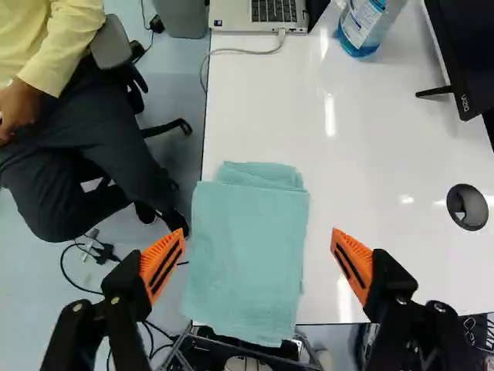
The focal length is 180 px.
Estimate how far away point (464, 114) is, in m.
0.33
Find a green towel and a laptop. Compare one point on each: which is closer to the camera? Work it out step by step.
Green towel: at (247, 251), depth ≈ 29.7 cm
Laptop: at (270, 11), depth ≈ 41.1 cm
Depths: 29.7 < 41.1
Closer to the camera: green towel
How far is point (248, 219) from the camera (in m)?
0.31
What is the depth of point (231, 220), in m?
0.31
